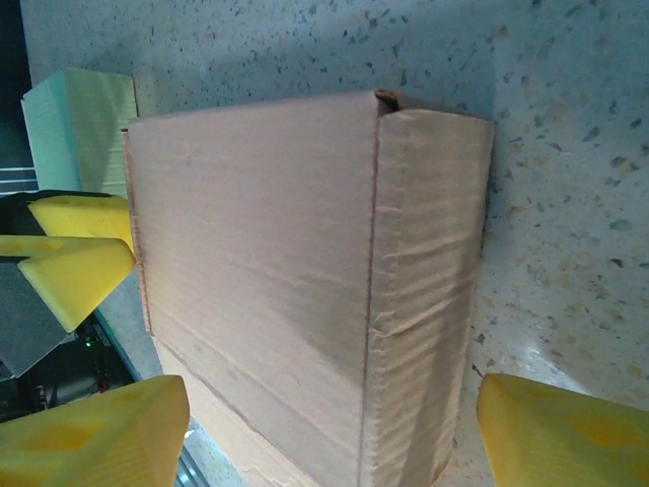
The camera is separated from the pale green block near 81,111 by 24.3 centimeters.
Of the spot at pixel 217,334 and the spot at pixel 339,252, the one nearer the lens is the spot at pixel 339,252.
The spot at pixel 227,338 is at a depth of 13.5 centimeters.
The segment joining the pale green block near 81,111 and the spot at pixel 412,383 has a length of 25.5 centimeters.
